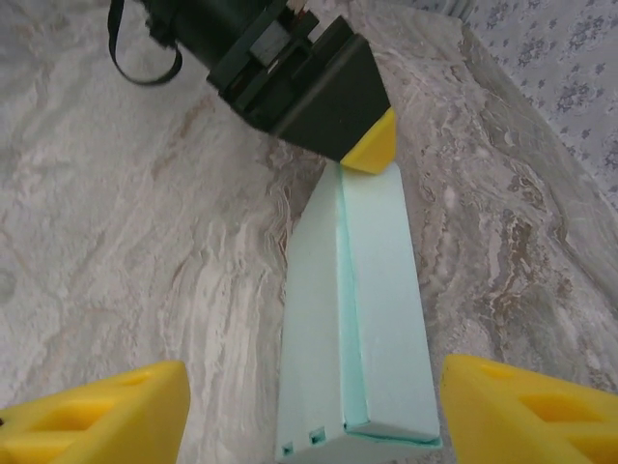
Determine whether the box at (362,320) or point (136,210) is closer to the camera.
box at (362,320)
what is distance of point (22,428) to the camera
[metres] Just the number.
0.06
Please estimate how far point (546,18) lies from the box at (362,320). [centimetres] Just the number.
67
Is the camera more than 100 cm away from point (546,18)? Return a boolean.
False
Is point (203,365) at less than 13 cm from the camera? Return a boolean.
False
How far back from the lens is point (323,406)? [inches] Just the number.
6
